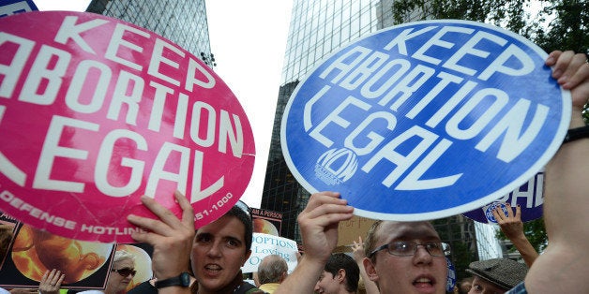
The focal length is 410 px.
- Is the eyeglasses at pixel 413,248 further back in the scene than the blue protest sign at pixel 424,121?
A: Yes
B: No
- A: Yes
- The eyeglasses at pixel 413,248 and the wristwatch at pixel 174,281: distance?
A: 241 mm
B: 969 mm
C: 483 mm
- C: 483 mm
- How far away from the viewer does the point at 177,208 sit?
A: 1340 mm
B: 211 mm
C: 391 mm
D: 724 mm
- D: 724 mm
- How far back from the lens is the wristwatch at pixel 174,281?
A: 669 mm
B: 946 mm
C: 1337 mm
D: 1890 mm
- A: 669 mm
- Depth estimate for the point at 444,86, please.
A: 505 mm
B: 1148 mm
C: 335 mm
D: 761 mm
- D: 761 mm
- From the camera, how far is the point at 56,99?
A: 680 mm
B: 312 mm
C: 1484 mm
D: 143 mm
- A: 680 mm
